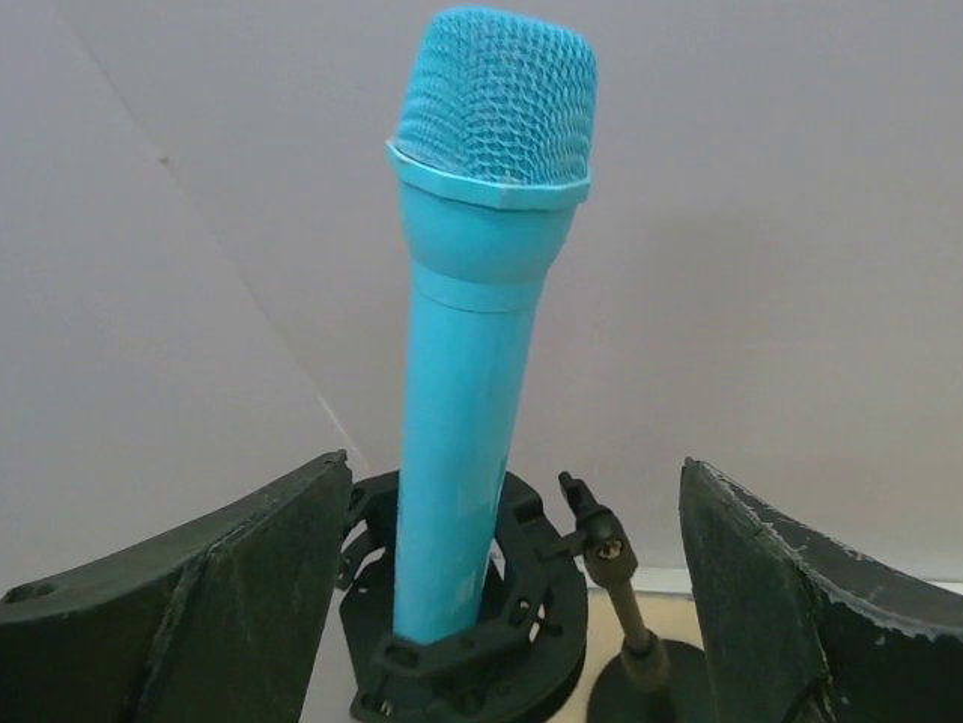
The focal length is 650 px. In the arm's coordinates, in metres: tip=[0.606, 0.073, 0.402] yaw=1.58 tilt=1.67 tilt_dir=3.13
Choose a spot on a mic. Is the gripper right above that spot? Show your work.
Mic: pixel (494, 136)
Spot straight below the gripper: (596, 649)
Offset right in the image: about 0.011 m, ignoring height (the point only appears left of the landing spot because of the viewpoint)
Offset up in the image: about 0.043 m
Image right, in the arm's axes = (cos(yaw), sin(yaw)) = (cos(1.58), sin(1.58)) = (-0.009, 1.000)
Image up, in the arm's axes = (-sin(yaw), cos(yaw)) = (-1.000, -0.009)
Move = offset right * image right + offset up * image up = 0.011 * (-0.009, 1.000) + 0.043 * (-1.000, -0.009) = (-0.043, 0.011) m
New position = tip + move = (0.606, 0.073) + (-0.043, 0.011) = (0.563, 0.084) m
Distance to move = sqrt((-0.043)^2 + 0.011^2) = 0.044 m
Lined up (within 0.02 m)? 0.044 >= 0.02, so no
